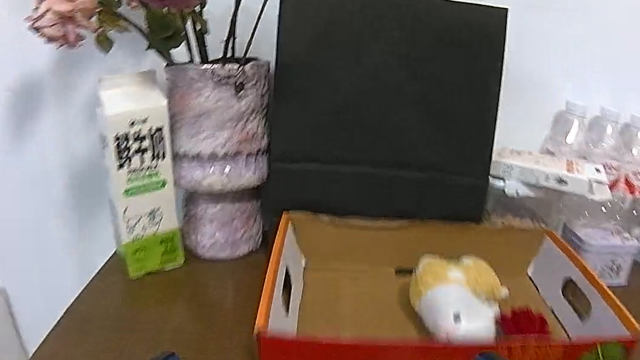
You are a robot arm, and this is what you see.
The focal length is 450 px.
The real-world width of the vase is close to 4.3 in.
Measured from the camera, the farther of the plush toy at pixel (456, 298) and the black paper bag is the black paper bag.
